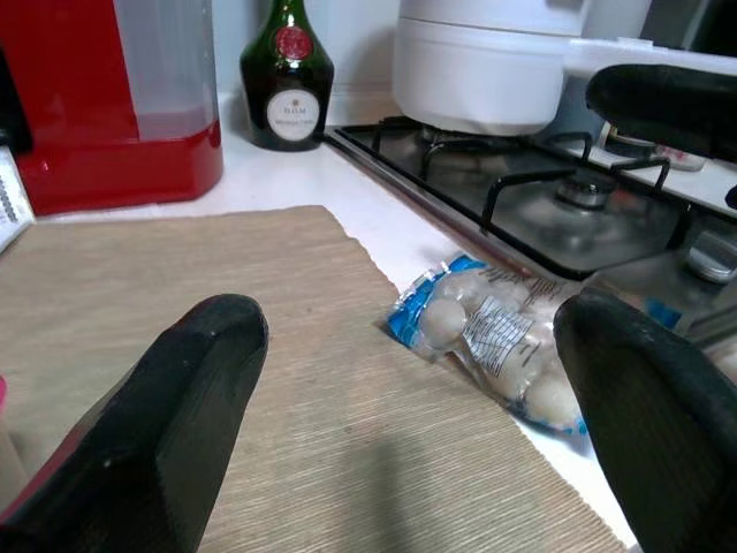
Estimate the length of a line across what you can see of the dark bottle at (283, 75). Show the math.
True size: about 9.7 cm
Edge pixels: (242, 75), (333, 75)
Size in pixels = 333 - 242 = 91 px
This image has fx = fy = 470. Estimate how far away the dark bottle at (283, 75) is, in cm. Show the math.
Depth = focal length * true size / size in pixels = 470 * 9.7 / 91 = 50.1 cm
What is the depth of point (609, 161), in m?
0.60
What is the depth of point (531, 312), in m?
0.24
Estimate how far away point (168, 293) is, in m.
0.27
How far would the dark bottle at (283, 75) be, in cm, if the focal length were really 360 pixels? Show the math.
Depth = focal length * true size / size in pixels = 360 * 9.7 / 91 = 38.4 cm
